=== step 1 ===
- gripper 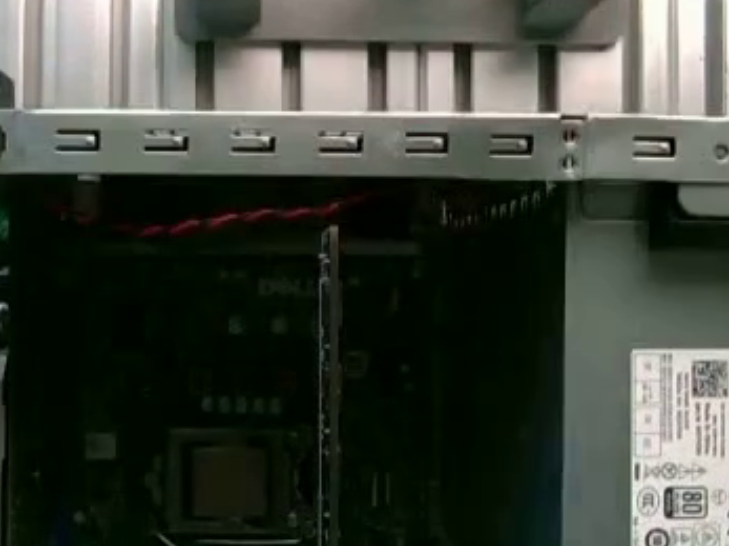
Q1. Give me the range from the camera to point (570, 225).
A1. approx. 23.5 centimetres

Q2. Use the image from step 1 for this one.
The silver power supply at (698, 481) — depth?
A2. approx. 23.8 centimetres

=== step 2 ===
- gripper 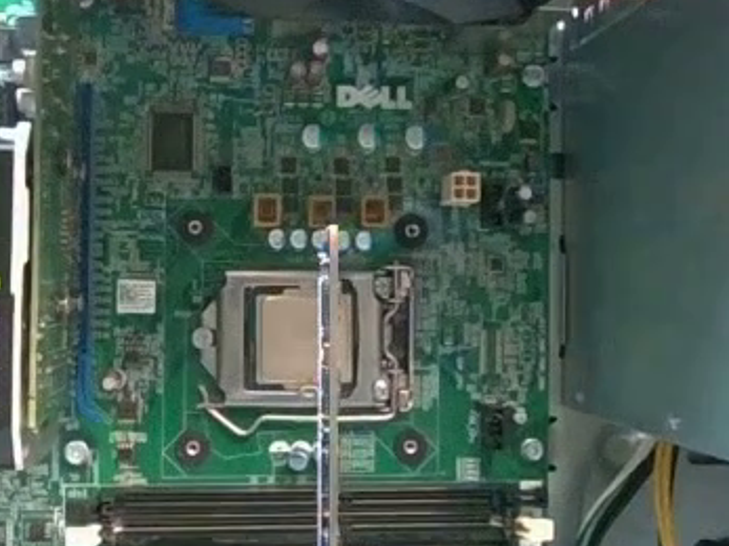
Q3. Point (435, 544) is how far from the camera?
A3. approx. 28.7 centimetres

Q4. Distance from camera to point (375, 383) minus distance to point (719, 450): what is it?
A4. approx. 7.1 centimetres

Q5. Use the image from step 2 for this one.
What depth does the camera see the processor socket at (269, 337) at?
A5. approx. 27.9 centimetres

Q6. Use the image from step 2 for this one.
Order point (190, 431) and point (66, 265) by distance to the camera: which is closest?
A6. point (66, 265)

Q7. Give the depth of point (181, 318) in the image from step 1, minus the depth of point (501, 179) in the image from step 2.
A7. 5.9 centimetres

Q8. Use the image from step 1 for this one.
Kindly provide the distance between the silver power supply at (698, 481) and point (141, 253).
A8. approx. 23.3 centimetres

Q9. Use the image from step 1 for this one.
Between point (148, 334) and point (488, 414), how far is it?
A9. approx. 14.9 centimetres

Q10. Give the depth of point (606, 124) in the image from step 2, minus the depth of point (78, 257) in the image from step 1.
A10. -7.1 centimetres

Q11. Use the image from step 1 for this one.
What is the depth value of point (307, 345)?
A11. approx. 36.5 centimetres

